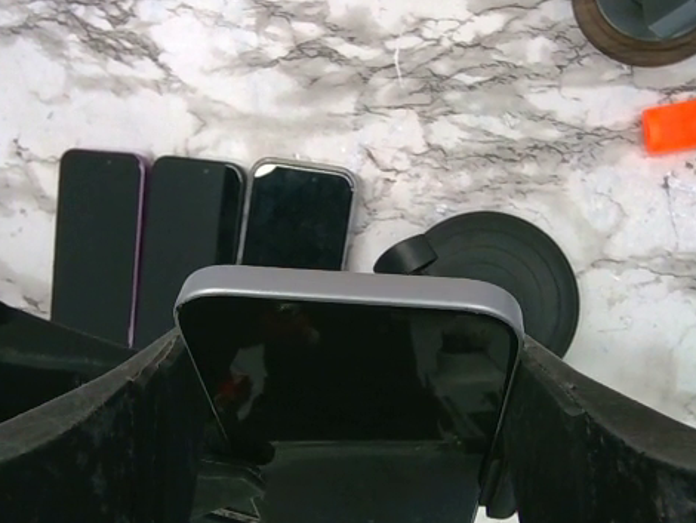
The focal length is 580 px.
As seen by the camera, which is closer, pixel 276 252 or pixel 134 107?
pixel 276 252

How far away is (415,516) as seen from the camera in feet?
0.53

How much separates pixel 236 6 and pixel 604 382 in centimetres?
34.6

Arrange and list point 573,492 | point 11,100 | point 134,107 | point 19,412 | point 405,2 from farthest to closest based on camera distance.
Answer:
1. point 11,100
2. point 134,107
3. point 405,2
4. point 19,412
5. point 573,492

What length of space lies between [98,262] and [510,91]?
30.5cm

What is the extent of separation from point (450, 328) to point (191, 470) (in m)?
0.07

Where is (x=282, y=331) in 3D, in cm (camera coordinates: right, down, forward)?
(-1.3, 1.4, 11.8)

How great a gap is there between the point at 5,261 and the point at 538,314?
395mm

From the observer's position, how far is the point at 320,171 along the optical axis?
37.5 centimetres

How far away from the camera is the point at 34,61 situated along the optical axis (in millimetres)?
447

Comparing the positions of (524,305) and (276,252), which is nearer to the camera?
(524,305)

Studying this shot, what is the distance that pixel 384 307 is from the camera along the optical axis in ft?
0.36

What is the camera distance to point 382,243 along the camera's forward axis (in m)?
0.38

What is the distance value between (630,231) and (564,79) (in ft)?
0.33

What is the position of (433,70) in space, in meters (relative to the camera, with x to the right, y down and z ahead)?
(0.054, -0.121, 0.368)

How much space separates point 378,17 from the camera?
1.237 ft

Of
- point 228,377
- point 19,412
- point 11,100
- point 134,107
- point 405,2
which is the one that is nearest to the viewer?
point 228,377

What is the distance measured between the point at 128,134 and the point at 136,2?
9.5 centimetres

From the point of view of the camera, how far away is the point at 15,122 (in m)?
0.45

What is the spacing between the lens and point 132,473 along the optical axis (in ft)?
0.32

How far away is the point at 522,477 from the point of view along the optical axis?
0.396ft

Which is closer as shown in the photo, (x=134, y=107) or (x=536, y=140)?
(x=536, y=140)

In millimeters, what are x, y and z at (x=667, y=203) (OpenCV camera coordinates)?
(188, -34, 332)
